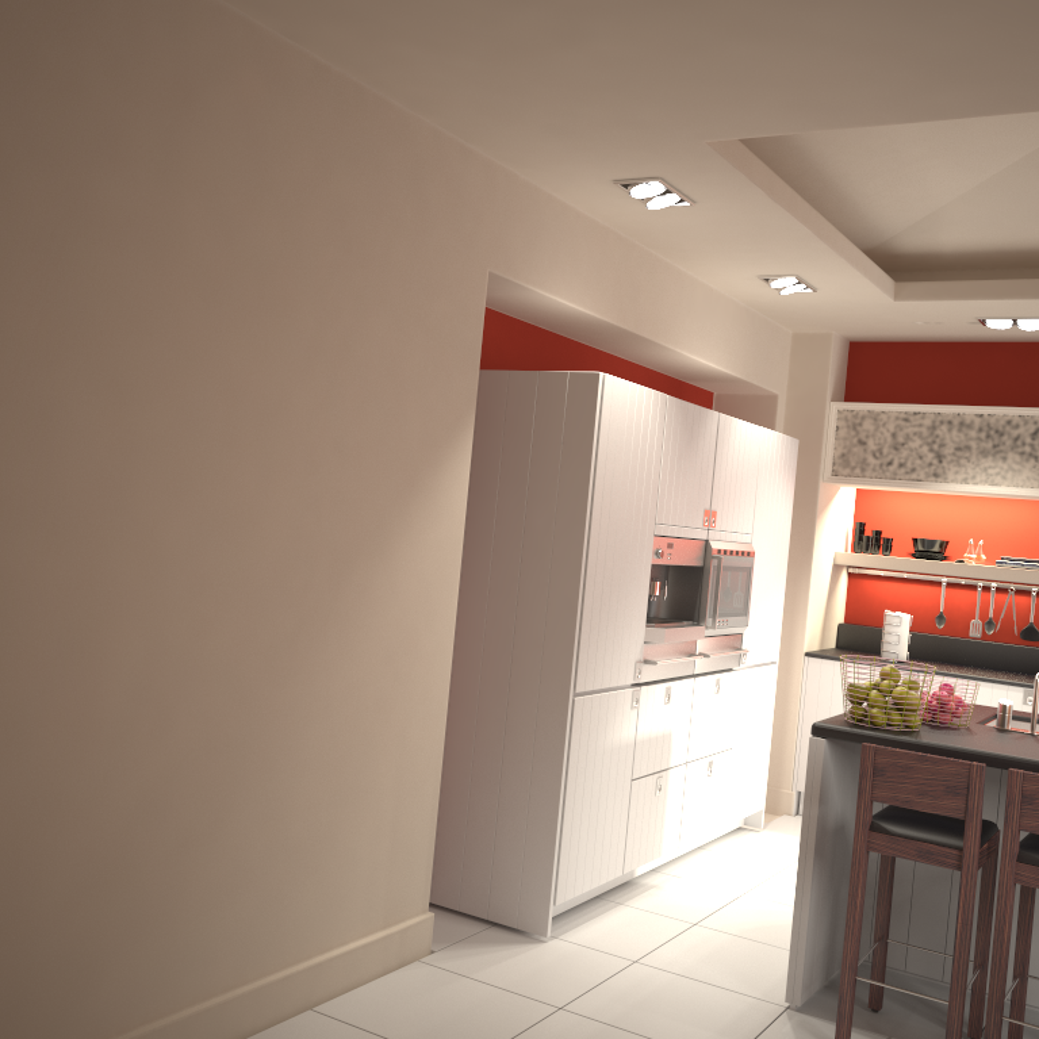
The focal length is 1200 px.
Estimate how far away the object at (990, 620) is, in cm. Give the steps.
Edges: (991, 583), (990, 635)
Actual size ≈ 32.5 cm
Size in the image = √((991 − 990)² + (635 − 583)²) = 52 px
Depth = focal length × actual size ÷ size in the image = 1200 × 32.5 ÷ 52 = 750.0 cm
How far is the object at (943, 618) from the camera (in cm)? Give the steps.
Edges: (977, 582), (977, 639)
Actual size ≈ 36.5 cm
Size in the image = 639 − 582 = 57 px
Depth = focal length × actual size ÷ size in the image = 1200 × 36.5 ÷ 57 = 768.4 cm
